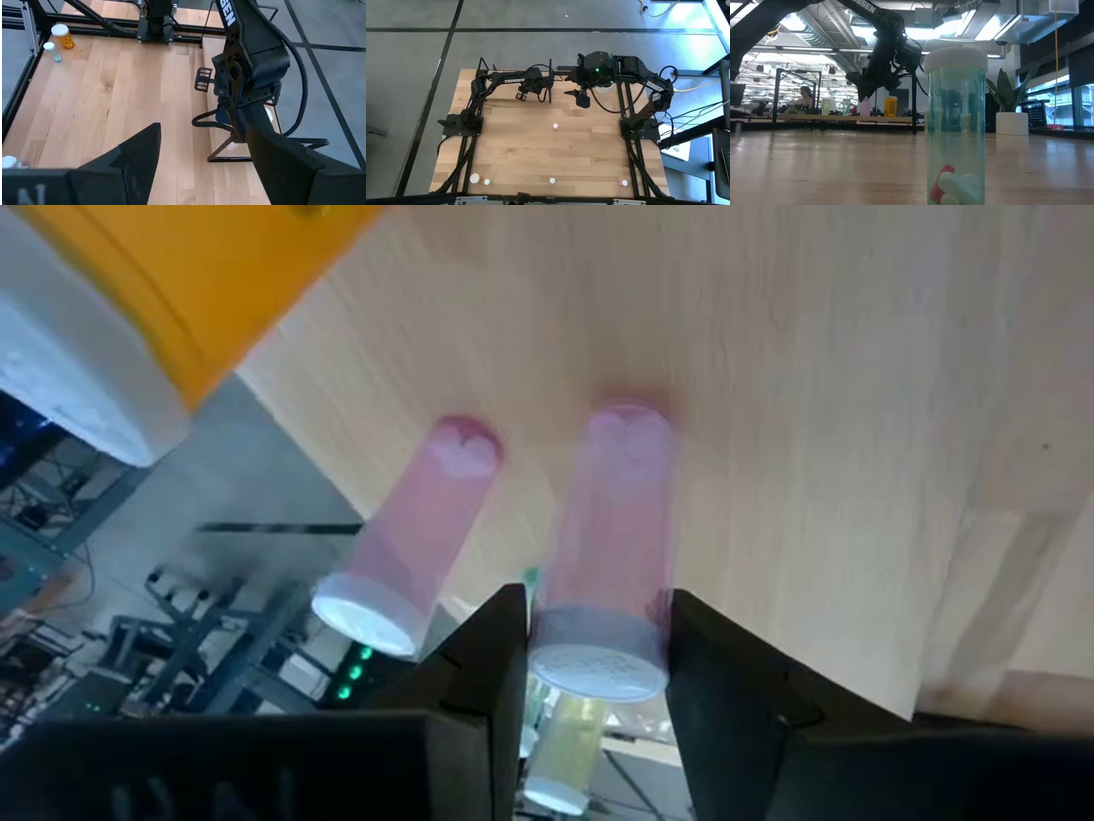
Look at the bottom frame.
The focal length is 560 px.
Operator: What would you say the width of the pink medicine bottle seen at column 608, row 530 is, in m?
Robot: I'd estimate 0.021 metres.
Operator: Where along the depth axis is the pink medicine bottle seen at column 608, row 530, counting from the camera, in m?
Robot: I'd estimate 0.103 metres.
